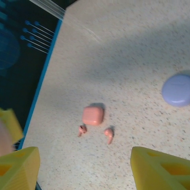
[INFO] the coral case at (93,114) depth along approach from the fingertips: 22.8 cm.
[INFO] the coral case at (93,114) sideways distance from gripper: 2.3 cm to the right.
